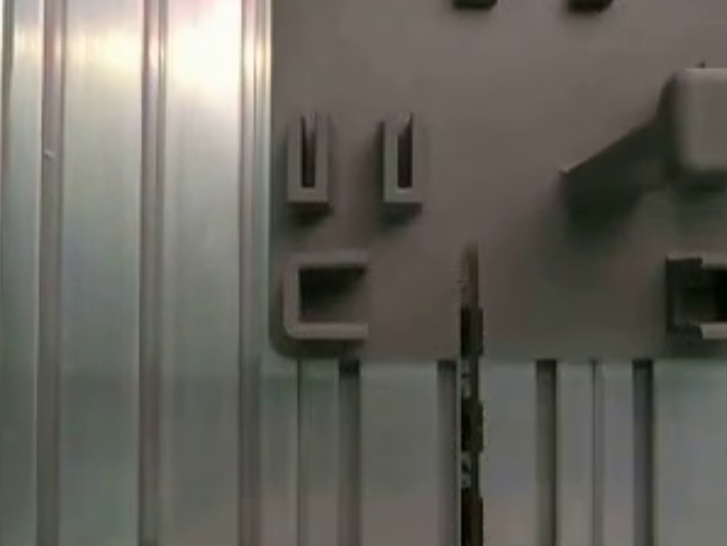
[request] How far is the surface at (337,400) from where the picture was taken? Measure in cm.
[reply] About 38.7 cm.
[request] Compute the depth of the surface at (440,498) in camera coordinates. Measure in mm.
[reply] Looks like 382 mm.
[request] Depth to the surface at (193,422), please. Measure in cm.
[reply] Close to 38.6 cm.
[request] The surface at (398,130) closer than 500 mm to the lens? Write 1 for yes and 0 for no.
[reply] 1
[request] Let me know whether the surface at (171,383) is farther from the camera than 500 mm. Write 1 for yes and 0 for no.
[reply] 0
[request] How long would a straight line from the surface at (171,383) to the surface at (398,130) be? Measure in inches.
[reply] About 5.3 in, straight-line.
